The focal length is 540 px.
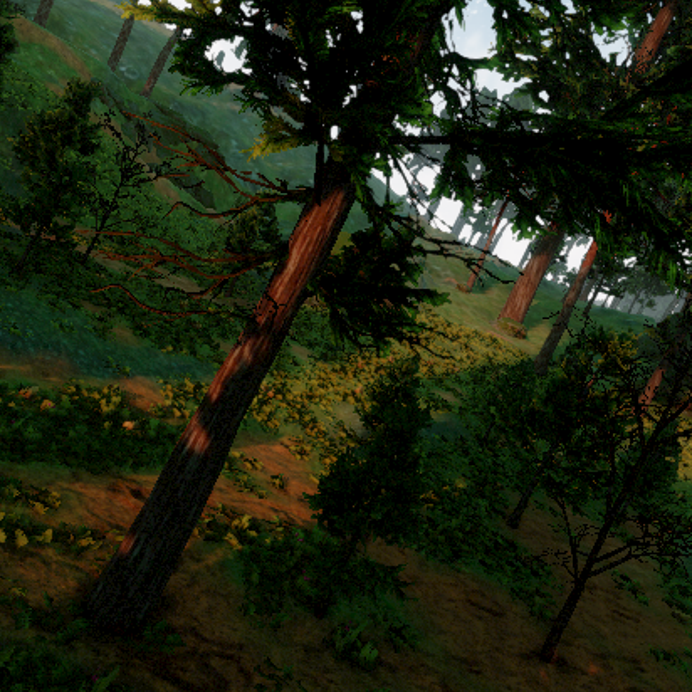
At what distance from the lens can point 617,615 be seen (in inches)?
493

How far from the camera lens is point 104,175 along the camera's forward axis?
31.4 meters

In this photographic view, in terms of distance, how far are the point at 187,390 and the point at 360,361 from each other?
32.1 ft

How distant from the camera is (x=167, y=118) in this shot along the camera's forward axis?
49.6 meters

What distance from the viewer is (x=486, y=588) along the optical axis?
11.5 meters

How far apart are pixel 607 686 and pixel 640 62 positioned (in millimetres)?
45042

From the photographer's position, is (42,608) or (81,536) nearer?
(42,608)

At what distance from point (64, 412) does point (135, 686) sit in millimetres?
7028

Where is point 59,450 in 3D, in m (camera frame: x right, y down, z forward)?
(-5.30, 1.92, 9.98)

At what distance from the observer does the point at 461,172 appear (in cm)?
646

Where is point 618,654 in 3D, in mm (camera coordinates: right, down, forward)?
(5438, 6121, 10916)

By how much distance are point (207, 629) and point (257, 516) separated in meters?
3.76

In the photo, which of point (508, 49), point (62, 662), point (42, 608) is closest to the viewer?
point (62, 662)

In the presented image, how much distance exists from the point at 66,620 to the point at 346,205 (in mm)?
5636

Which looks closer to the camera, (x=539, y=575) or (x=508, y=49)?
(x=539, y=575)

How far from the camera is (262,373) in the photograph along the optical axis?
6.38 metres

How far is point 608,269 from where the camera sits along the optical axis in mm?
51414

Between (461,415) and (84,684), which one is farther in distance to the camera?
(461,415)

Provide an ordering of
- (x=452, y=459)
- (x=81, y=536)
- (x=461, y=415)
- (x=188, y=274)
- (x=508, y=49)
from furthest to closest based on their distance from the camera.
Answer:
1. (x=508, y=49)
2. (x=188, y=274)
3. (x=461, y=415)
4. (x=452, y=459)
5. (x=81, y=536)

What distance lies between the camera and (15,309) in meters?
13.6

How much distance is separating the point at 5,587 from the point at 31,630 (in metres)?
0.77

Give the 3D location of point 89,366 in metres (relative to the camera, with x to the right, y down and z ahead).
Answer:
(-6.59, 0.52, 13.82)

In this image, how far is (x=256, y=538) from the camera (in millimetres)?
10074
